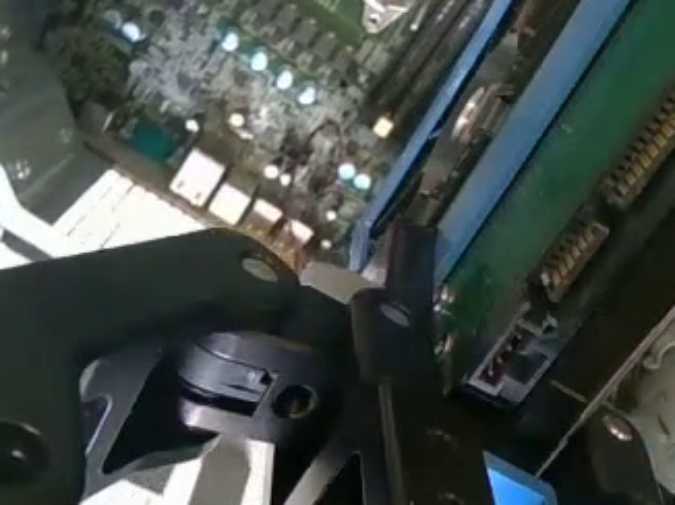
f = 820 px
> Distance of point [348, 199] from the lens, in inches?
17 inches.
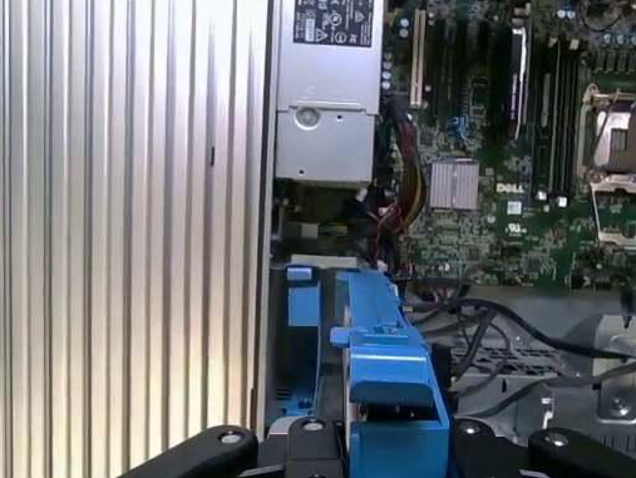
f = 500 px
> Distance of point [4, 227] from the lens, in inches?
21 inches.
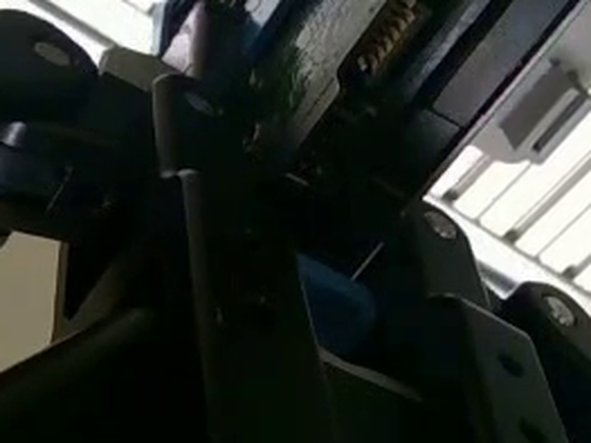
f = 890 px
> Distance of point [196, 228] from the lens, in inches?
4 inches.
